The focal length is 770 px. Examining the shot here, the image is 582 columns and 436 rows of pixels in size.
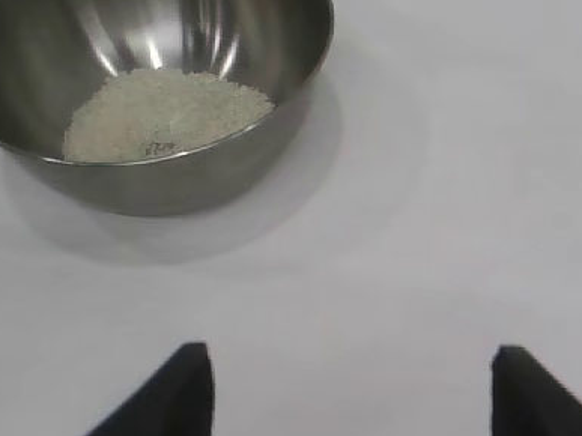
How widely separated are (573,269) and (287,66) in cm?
20.9

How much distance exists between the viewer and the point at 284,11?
1.564ft

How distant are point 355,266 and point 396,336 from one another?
0.046 metres

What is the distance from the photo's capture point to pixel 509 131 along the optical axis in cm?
45.9

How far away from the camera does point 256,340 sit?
1.248ft

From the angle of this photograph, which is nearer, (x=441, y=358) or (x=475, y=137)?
(x=441, y=358)

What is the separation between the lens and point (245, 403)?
0.359 meters

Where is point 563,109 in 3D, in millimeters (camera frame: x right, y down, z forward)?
(169, -68, 467)

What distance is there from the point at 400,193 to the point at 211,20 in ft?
0.586

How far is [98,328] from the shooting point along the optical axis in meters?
0.394

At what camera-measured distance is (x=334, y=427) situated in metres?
0.348

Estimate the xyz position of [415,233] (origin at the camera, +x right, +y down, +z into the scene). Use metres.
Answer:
(0.068, 0.009, 0.414)

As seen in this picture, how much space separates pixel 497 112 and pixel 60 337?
0.923ft

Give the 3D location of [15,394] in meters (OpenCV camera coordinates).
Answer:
(-0.126, 0.082, 0.374)

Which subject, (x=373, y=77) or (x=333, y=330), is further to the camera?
(x=373, y=77)

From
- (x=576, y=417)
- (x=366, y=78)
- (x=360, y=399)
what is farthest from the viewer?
(x=366, y=78)

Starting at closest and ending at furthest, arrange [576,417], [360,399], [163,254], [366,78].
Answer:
[576,417], [360,399], [163,254], [366,78]

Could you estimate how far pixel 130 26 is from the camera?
1.665ft

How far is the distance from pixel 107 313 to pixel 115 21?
0.668 feet

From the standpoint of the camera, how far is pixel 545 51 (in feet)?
1.654

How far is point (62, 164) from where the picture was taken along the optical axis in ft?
1.193

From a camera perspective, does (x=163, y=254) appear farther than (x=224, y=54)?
No

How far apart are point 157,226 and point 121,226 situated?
0.78 inches
